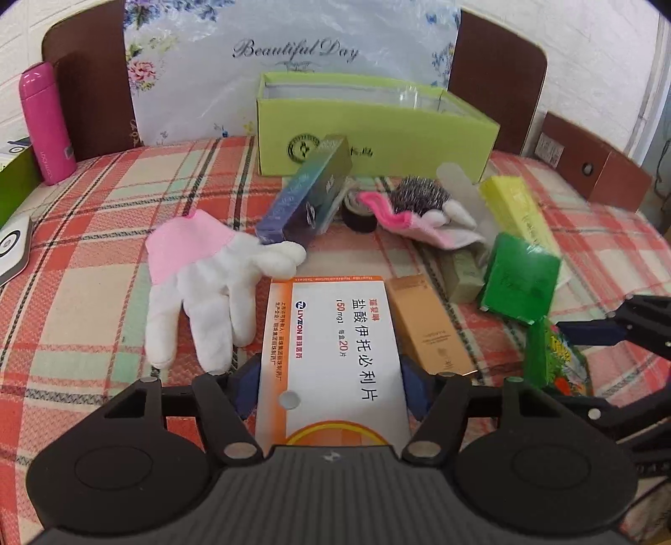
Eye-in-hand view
> distance camera the spot at pixel (120,199)
In millimetres, please. Number only.
276
> Please compute the straight-line distance between the spot at pixel (229,147) and the spot at pixel (226,191). In millimetres, please. Number only.
121
> What distance is the spot at pixel (124,273) from the camera at, in millimetres? Number only.
213
> By how much does the camera's distance to the spot at pixel (251,164) exceed its distance to the spot at pixel (139,304), in millimetres? Number only.
141
> how far apart the spot at pixel (124,273) and the spot at pixel (193,200)
In millimetres, please. Number only.
106
> Please report the distance between the lens and the spot at pixel (226,191). In millimetres, please. Number only.
293
> Which is nearest the camera out of the spot at pixel (229,147) and the spot at pixel (193,200)?
spot at pixel (193,200)
